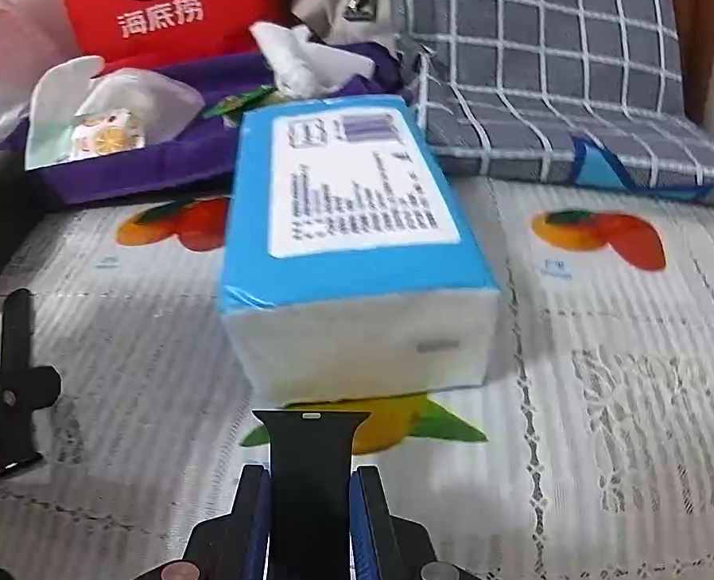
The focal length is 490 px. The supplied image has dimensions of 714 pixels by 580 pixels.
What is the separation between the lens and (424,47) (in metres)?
0.357

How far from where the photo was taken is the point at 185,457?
0.166 metres

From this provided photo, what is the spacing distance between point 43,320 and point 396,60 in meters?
0.330

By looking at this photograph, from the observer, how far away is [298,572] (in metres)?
0.103

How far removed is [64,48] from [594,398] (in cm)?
61.8

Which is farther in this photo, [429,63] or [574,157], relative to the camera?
[429,63]

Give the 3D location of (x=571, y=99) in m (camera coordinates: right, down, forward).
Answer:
(0.185, -0.168, 0.371)

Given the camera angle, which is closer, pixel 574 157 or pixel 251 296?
pixel 251 296

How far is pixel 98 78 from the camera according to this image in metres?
0.360

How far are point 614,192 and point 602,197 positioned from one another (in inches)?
0.61

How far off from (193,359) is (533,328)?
15.0 centimetres

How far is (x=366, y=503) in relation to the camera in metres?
0.097

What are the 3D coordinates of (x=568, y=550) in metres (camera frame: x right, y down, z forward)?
(0.072, 0.082, 0.134)

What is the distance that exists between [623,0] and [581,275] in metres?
0.309

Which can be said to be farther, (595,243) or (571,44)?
(571,44)

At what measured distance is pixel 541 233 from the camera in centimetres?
25.5

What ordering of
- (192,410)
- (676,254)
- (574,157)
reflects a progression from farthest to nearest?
(574,157) > (676,254) > (192,410)

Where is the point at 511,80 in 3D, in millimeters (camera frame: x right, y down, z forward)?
(131, -177, 371)

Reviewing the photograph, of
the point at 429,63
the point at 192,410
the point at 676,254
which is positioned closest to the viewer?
the point at 192,410

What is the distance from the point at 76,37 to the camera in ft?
1.418

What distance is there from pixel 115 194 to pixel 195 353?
155mm

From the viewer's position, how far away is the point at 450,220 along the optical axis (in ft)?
0.558

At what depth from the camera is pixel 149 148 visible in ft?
0.927
